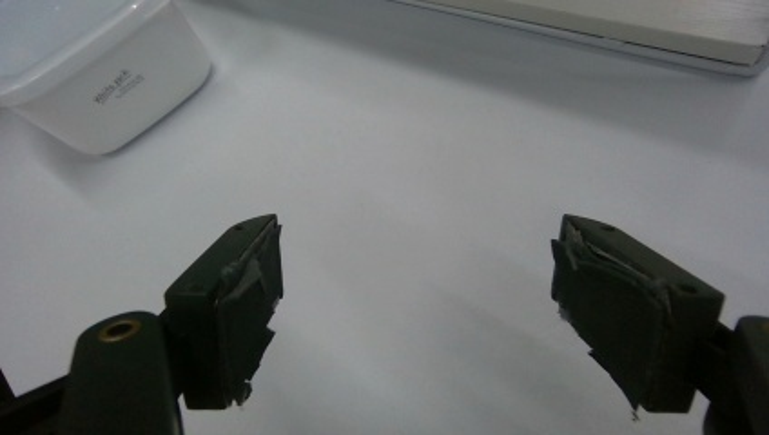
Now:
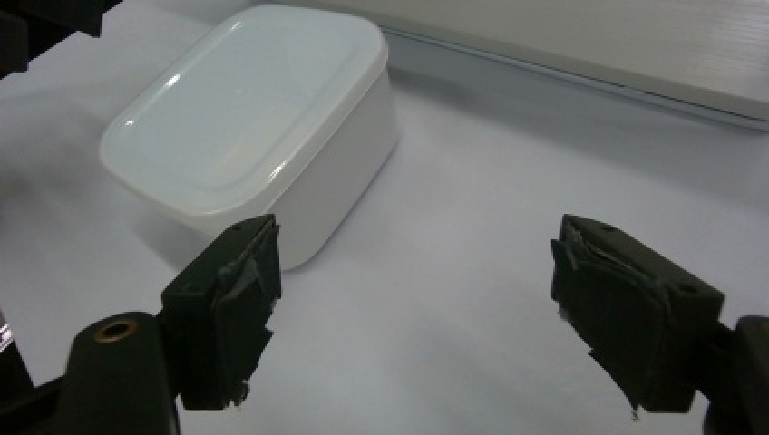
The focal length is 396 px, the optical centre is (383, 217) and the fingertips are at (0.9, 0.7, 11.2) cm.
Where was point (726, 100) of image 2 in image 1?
[708, 46]
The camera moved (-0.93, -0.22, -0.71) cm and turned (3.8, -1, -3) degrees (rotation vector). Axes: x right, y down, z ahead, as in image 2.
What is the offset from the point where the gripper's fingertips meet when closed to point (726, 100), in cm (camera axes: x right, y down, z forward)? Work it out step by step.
Same point in image 1: (708, 46)
Lens distortion: small
Corrected for the turn = (708, 46) rotated by (-3.8, 1, 3) degrees = (719, 91)
Parallax in y = 91 − 100 = -9 px, too small to triangulate
Depth by eye ≈ 17.8 cm
Right of the camera ≈ 15.6 cm
Down from the camera ≈ -5.3 cm
From the fingertips = (right, down, depth) − fingertips = (15.6, -5.3, 17.8) − (0.9, 0.7, 11.2) = (14.7, -6.0, 6.6) cm
Between the fingers? no
